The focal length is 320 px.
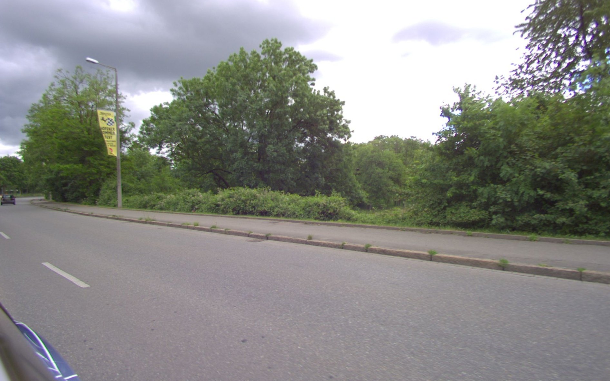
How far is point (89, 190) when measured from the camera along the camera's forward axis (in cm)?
3492

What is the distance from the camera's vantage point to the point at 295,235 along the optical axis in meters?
9.12

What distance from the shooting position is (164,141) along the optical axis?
27688 mm

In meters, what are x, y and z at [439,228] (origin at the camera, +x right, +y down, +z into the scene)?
(3.67, 1.01, 8.86)

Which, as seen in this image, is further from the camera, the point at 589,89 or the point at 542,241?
the point at 589,89

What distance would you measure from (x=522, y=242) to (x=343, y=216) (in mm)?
7524

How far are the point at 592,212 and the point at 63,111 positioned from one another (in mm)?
39644

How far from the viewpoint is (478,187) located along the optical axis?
9.28 meters

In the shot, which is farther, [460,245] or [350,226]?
[350,226]

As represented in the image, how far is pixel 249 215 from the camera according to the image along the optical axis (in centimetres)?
1476

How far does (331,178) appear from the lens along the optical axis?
3329 centimetres

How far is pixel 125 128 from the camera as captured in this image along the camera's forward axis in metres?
38.6

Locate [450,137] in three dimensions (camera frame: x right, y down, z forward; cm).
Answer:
(467, -164, 1040)

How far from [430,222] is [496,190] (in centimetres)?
212

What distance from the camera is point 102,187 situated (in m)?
35.0

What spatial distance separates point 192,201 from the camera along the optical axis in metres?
19.3

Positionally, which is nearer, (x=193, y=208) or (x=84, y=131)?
(x=193, y=208)

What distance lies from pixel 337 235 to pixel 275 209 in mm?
6477

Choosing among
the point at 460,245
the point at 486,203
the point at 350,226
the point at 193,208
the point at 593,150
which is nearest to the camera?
the point at 460,245

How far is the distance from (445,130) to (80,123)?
3770 cm

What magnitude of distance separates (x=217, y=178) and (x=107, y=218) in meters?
20.7

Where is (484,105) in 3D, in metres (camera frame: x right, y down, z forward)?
(5.24, -2.40, 9.44)

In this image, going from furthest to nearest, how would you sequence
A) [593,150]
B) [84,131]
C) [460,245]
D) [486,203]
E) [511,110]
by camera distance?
1. [84,131]
2. [486,203]
3. [511,110]
4. [593,150]
5. [460,245]
